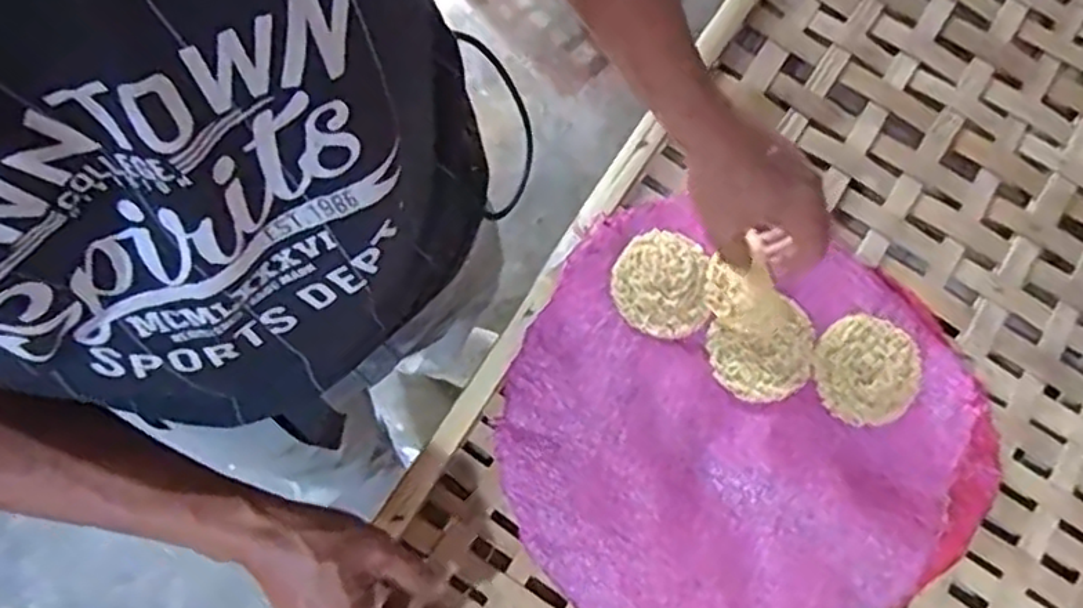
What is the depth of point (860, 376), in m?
0.614
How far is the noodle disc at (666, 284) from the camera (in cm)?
63.0
